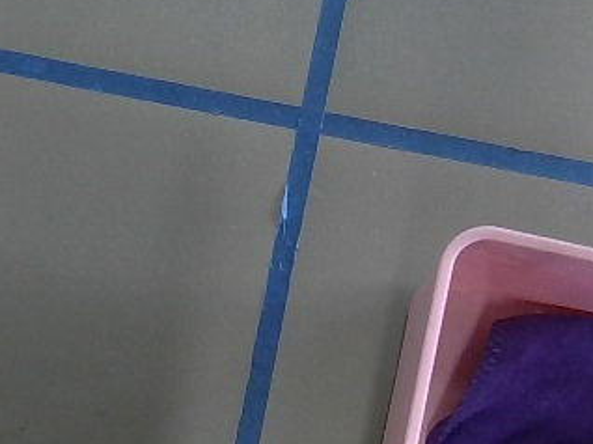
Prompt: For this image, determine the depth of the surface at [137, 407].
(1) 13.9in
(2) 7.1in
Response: 1

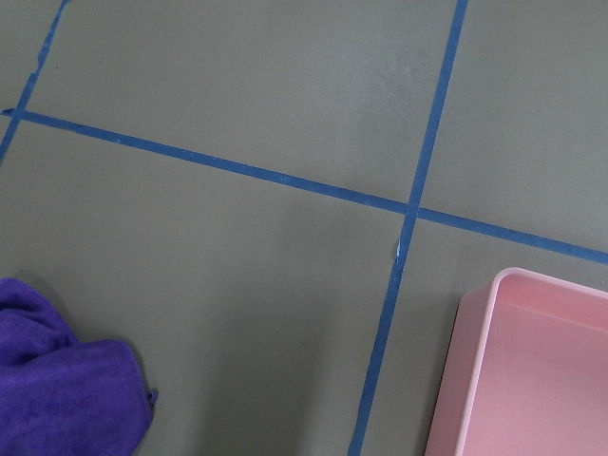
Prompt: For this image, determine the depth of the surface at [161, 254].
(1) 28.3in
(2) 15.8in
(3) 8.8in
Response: 2

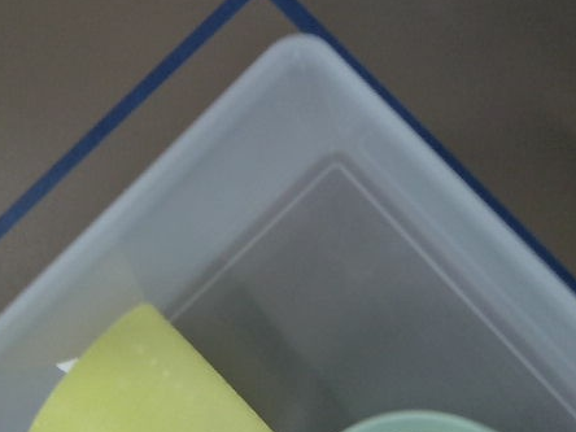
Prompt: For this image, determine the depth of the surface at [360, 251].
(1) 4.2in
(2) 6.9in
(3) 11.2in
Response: 3

